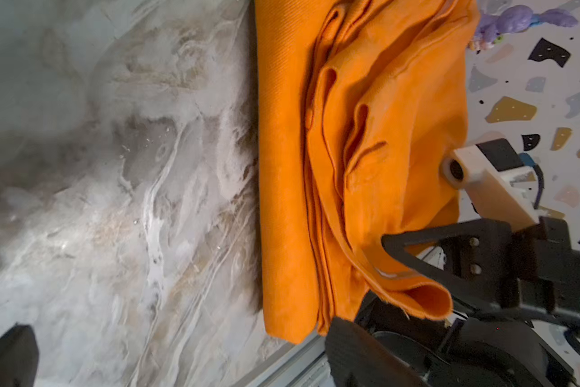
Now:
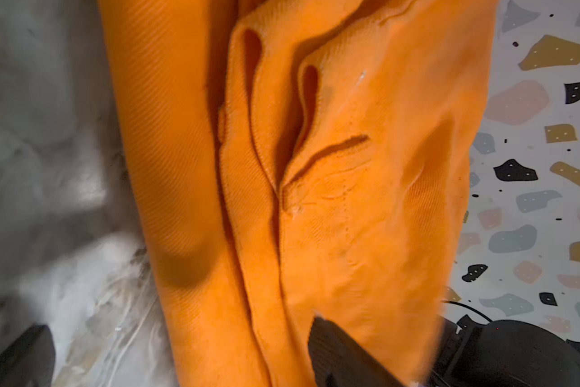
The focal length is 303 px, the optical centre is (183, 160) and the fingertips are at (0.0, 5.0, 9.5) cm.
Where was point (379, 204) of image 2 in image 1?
[391, 183]
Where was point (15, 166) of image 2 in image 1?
[195, 125]
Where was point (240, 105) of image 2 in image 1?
[319, 108]
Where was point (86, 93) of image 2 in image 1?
[228, 92]
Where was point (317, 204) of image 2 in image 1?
[361, 184]
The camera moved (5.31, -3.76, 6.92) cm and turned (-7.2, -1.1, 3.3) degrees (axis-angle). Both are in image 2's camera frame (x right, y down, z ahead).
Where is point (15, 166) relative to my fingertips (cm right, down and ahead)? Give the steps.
In image 1: (195, 125)
Lens distortion: small
Without the rotation = (195, 125) rotated by (7.2, 1.1, -3.3) degrees = (198, 85)
Shift in x = 198 - 15 = 183 px
Pixels from centre = 198 - 183 = 15 px
Depth = (focal length · move right - pixels from centre · move ahead) / shift = (303 · 5.31 - 15 · 6.92) / 183 = (1608.93 - 103.8) / 183 = 1505.13 / 183 = 8.2 cm
Right of the camera = (x - centre x) · depth / focal length = (15 - 183) · 8.2 / 303 = -4.5 cm
Down from the camera = (y - centre y) · depth / focal length = (166 - 160) · 8.2 / 303 = 0.2 cm
From the fingertips = (right, down, depth) - fingertips = (-4.5, 0.2, 8.2) - (0.0, 5.0, 9.5) = (-4.5, -4.8, -1.3) cm
Is that point where the fingertips would close? no
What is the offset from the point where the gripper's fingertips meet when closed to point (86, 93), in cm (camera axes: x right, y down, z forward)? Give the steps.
In image 1: (228, 92)
Lens distortion: small
Without the rotation = (228, 92) rotated by (7.2, 1.1, -3.3) degrees = (231, 48)
Shift in x = 231 - 86 = 145 px
Pixels from centre = 231 - 183 = 48 px
Depth = (focal length · move right - pixels from centre · move ahead) / shift = (303 · 5.31 - 48 · 6.92) / 145 = (1608.93 - 332.16) / 145 = 1276.77 / 145 = 8.8 cm
Right of the camera ≈ -2.8 cm
Down from the camera ≈ -1.8 cm
From the fingertips = (right, down, depth) - fingertips = (-2.8, -1.8, 8.8) - (0.0, 5.0, 9.5) = (-2.8, -6.8, -0.7) cm
Is that point where the fingertips would close? no
